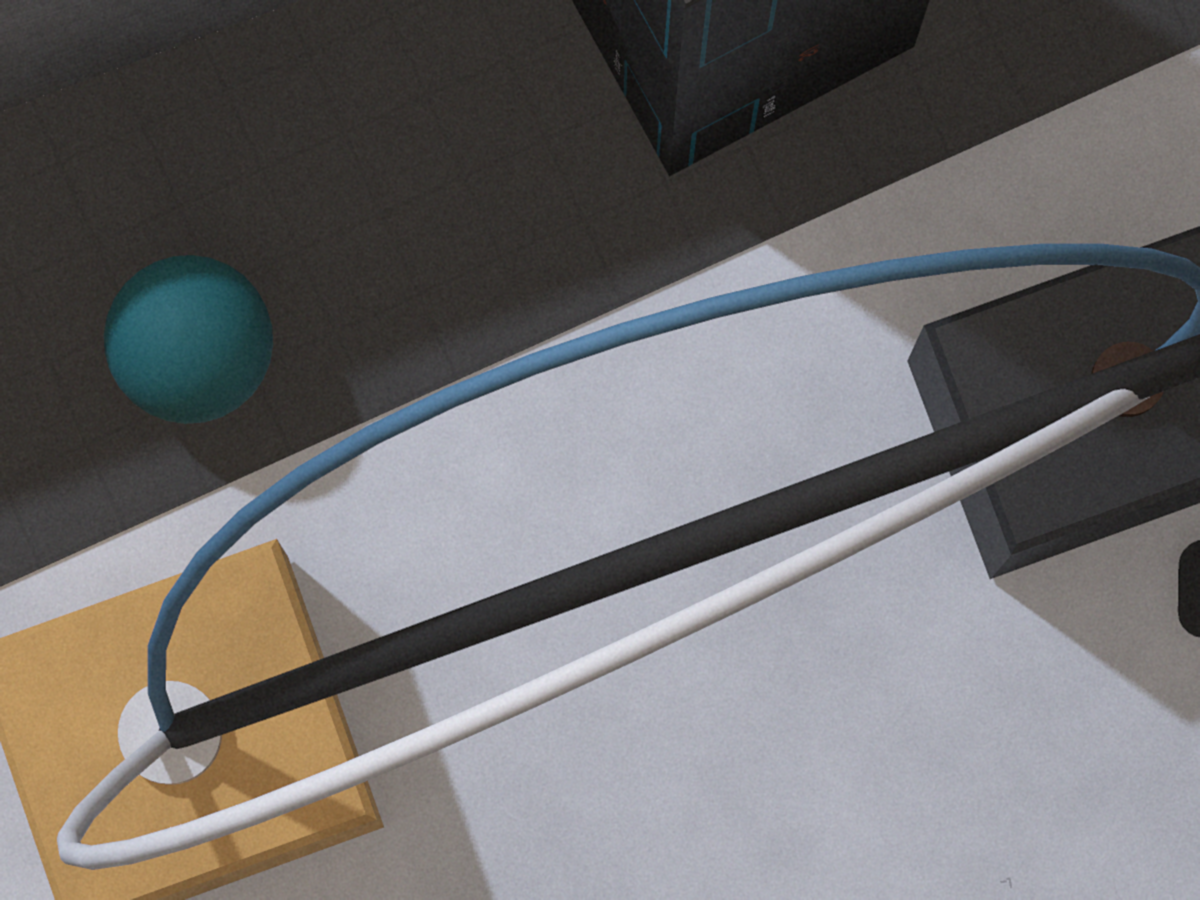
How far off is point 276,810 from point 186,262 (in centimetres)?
26.6

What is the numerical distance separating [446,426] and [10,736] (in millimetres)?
141

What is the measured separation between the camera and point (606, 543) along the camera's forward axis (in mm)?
1077

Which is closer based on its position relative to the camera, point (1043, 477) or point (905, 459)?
point (905, 459)

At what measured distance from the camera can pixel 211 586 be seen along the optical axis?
1.032 meters

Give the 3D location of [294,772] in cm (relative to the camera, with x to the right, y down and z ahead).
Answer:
(-7.5, 7.9, 102.6)

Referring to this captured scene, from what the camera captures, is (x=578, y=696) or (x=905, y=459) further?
(x=578, y=696)

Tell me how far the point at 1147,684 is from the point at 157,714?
25.6 centimetres

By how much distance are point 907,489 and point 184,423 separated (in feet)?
0.612

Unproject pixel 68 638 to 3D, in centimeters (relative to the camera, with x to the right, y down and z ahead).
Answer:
(-13.1, 4.6, 103.1)

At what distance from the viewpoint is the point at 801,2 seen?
967 mm

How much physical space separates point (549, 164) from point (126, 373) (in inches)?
4.97

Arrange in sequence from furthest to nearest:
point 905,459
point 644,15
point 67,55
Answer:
point 67,55 → point 644,15 → point 905,459

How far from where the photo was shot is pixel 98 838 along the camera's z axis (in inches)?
40.31

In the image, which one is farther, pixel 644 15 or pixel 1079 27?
pixel 1079 27

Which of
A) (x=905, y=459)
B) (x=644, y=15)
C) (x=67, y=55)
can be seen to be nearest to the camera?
(x=905, y=459)

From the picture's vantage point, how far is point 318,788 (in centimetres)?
81.0

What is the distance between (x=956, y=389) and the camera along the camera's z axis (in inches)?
40.28

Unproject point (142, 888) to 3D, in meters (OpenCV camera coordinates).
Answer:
(-0.112, 0.107, 1.022)

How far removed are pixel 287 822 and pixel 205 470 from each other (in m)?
0.105

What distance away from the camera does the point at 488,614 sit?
895mm

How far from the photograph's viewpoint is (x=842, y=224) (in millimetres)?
1089

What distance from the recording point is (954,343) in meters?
1.024
